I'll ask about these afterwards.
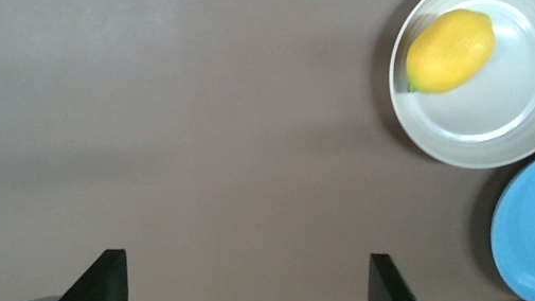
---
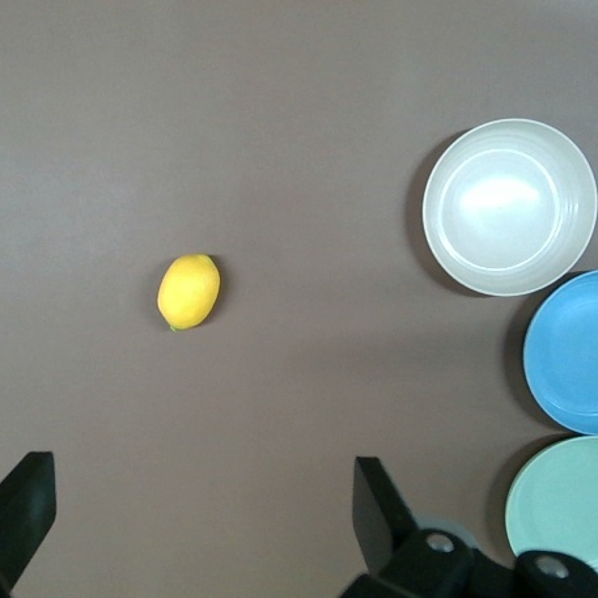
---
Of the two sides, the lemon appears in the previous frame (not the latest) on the right.
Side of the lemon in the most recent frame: left.
